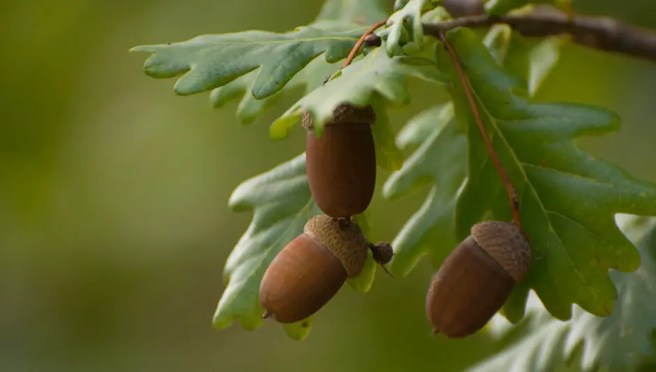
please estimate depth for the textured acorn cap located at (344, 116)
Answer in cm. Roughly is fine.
26 cm.
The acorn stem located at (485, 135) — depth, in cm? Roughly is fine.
28 cm.
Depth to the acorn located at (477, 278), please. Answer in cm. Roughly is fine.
26 cm.
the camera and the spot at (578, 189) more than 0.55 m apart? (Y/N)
N.
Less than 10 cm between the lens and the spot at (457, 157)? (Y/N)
N.
